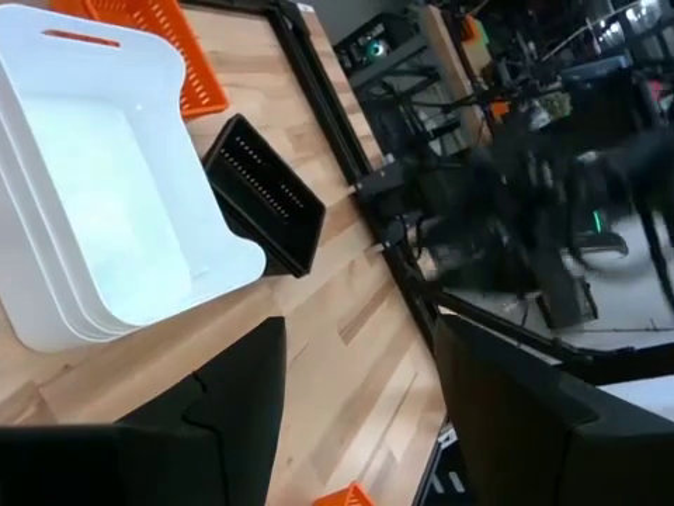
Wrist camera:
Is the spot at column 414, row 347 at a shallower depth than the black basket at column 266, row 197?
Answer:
nope
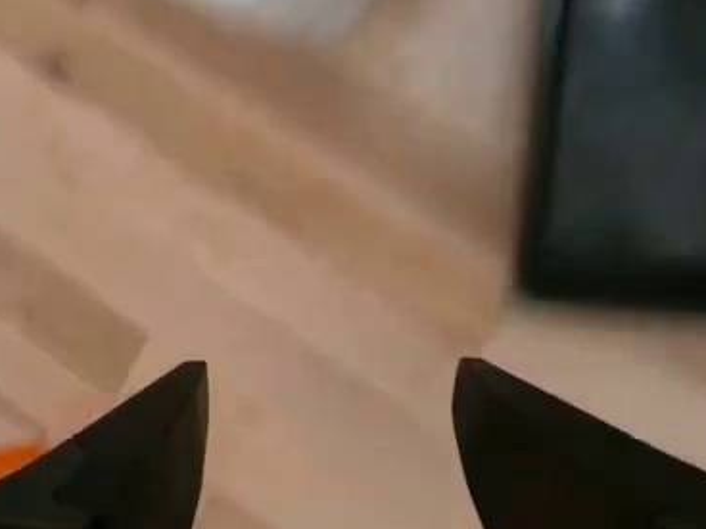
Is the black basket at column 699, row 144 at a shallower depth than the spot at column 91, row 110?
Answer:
yep
